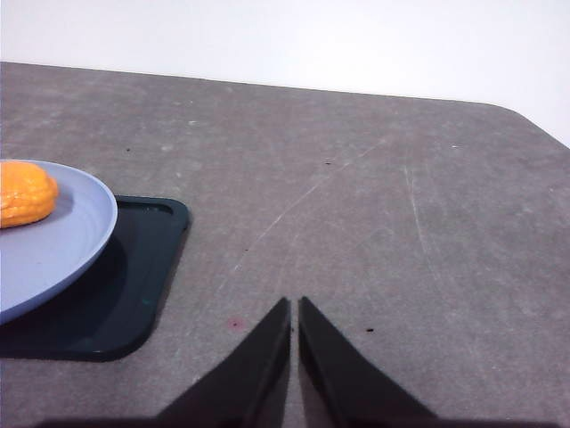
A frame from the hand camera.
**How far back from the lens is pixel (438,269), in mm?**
It's 331 mm away.

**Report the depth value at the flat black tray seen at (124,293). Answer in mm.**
The depth is 269 mm.

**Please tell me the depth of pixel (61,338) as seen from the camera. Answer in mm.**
Pixel (61,338) sits about 235 mm away.

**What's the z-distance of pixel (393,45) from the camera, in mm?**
Depth: 675 mm.

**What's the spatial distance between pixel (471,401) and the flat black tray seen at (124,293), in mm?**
Approximately 225 mm.

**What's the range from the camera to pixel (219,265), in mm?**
Roughly 307 mm from the viewpoint.

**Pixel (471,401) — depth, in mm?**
I'd say 234 mm.

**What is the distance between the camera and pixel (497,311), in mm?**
The camera is 298 mm from pixel (497,311).

